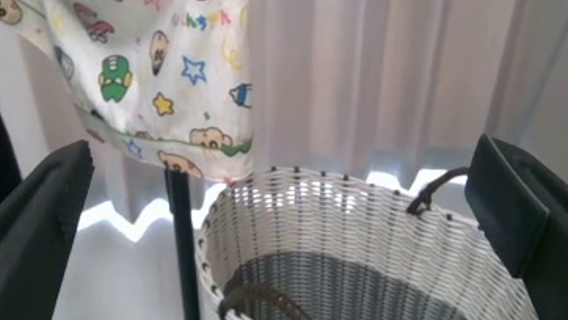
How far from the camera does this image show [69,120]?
1.257m

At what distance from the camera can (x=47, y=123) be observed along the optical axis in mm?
1266

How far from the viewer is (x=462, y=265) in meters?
0.676

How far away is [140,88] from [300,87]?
95.1 centimetres

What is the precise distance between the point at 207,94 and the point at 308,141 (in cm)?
109.2

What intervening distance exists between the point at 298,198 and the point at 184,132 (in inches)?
12.52

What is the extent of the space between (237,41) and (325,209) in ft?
1.329

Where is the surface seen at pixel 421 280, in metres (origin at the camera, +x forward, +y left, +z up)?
(0.759, -0.199, -0.176)

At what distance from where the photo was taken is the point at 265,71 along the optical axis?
137.6 cm

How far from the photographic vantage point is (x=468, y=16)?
4.443 feet

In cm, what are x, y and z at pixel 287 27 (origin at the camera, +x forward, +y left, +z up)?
(131.8, -0.8, 34.2)

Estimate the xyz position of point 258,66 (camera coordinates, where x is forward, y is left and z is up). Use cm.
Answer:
(134.7, 7.1, 24.8)

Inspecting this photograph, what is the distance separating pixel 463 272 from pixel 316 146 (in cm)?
90.0

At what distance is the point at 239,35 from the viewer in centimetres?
41.1

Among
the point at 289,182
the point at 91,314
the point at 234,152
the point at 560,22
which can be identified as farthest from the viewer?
the point at 560,22

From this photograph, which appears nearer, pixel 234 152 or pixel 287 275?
pixel 234 152

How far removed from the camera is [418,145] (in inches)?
62.11

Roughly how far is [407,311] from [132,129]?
50.4 centimetres

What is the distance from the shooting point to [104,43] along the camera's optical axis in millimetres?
516

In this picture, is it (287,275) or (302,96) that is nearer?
(287,275)

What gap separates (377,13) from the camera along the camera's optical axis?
51.36 inches

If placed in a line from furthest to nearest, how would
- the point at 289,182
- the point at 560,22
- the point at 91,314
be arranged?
the point at 560,22 → the point at 91,314 → the point at 289,182

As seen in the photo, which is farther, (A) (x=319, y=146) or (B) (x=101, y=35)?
(A) (x=319, y=146)
